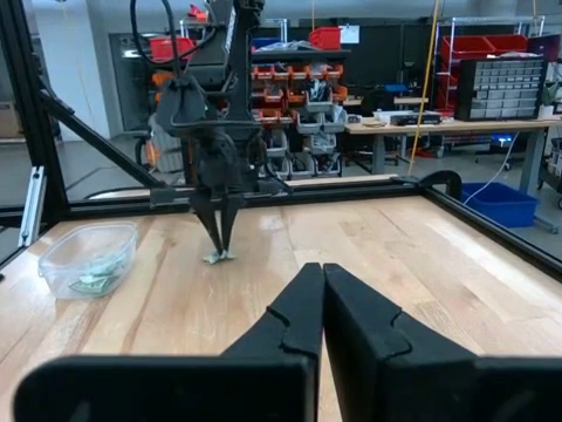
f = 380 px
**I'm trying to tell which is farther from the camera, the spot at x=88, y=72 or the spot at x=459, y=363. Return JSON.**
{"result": "spot at x=88, y=72"}

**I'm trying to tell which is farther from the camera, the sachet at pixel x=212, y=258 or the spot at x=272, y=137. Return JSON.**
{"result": "spot at x=272, y=137"}

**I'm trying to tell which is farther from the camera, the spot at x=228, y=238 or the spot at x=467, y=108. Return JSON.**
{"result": "spot at x=467, y=108"}

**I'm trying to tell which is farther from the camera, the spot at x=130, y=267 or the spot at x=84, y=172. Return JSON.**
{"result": "spot at x=84, y=172"}

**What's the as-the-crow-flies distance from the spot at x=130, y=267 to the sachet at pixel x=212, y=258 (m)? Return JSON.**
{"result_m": 0.11}

